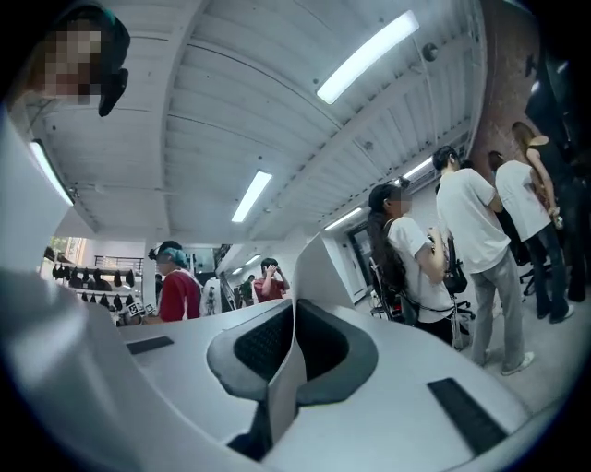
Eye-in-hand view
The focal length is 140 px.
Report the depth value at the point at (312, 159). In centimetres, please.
209.6 centimetres.

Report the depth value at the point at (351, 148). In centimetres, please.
205.6 centimetres.

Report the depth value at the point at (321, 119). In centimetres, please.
150.8 centimetres.

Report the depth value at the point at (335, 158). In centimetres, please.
219.4 centimetres.

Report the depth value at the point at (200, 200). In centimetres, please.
224.7 centimetres.

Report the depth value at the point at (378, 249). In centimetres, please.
64.1 centimetres.

